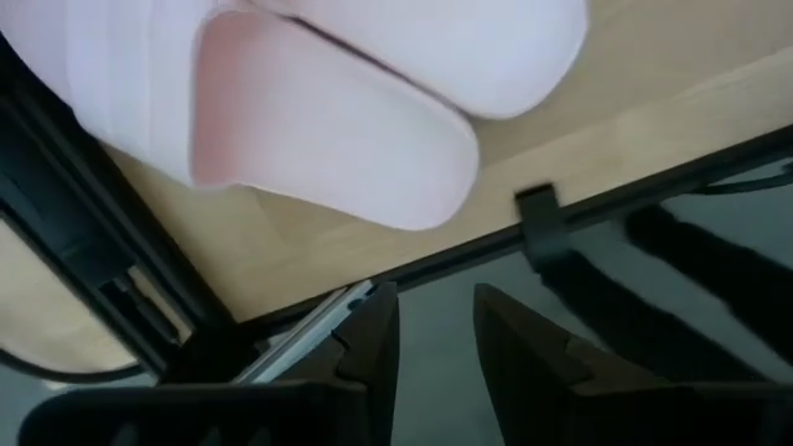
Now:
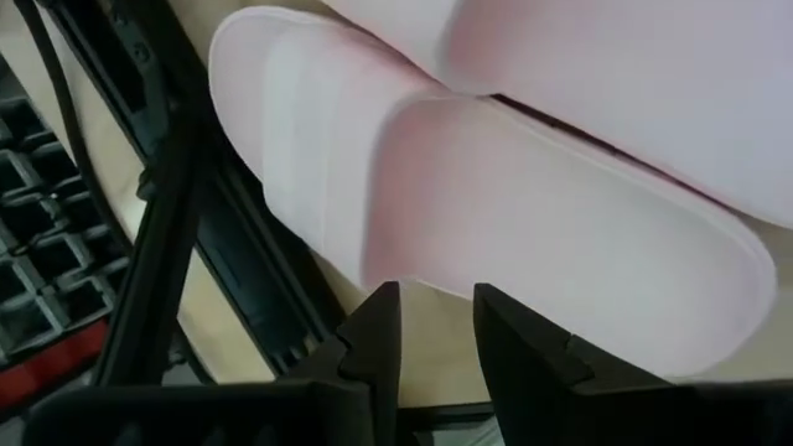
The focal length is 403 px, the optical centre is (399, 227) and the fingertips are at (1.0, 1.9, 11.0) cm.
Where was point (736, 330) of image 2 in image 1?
[460, 192]
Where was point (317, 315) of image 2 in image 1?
[142, 238]
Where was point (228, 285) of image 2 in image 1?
[22, 215]
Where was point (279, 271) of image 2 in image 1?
[90, 194]
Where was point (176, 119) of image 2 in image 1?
out of view
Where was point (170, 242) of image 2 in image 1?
out of view
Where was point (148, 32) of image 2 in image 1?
out of view
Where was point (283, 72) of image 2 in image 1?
out of view
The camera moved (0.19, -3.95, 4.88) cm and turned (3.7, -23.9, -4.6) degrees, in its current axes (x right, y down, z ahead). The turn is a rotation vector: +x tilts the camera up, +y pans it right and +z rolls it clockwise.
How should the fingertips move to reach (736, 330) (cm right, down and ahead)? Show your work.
Same point in image 1: (460, 192)
Lens distortion: small
Without the rotation = (460, 192) rotated by (-3.7, 23.9, 4.6) degrees = (657, 228)
Parallax in y = 228 - 330 = -102 px
Pixels from centre = 228 - 227 = 1 px
Depth = (focal length × move down - pixels from centre × move ahead) / parallax = (403 × (-3.95) - 1 × 4.88) / (-102) = (-1591.85 - 4.88) / (-102) = -1596.73 / (-102) = 15.7 cm
Right of the camera ≈ 13.4 cm
Down from the camera ≈ 4.1 cm
Offset = (right, down, depth) - fingertips = (13.4, 4.1, 15.7) - (1.0, 1.9, 11.0) = (12.4, 2.2, 4.7) cm
Between the fingers? no
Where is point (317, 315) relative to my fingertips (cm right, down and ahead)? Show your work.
Same point in image 1: (142, 238)
Lens distortion: small
Without the rotation = (142, 238) rotated by (-3.7, 23.9, 4.6) degrees = (336, 249)
Parallax in y = 249 - 315 = -66 px
Pixels from centre = 249 - 227 = 22 px
Depth = (focal length × move down - pixels from centre × move ahead) / parallax = (403 × (-3.95) - 22 × 4.88) / (-66) = (-1591.85 - 107.36) / (-66) = -1699.21 / (-66) = 25.7 cm
Right of the camera = (x - centre x) × depth / focal length = (317 - 399) × 25.7 / 403 = -5.2 cm
Down from the camera = (y - centre y) × depth / focal length = (315 - 227) × 25.7 / 403 = 5.6 cm
Offset = (right, down, depth) - fingertips = (-5.2, 5.6, 25.7) - (1.0, 1.9, 11.0) = (-6.2, 3.7, 14.7) cm
Between the fingers? no
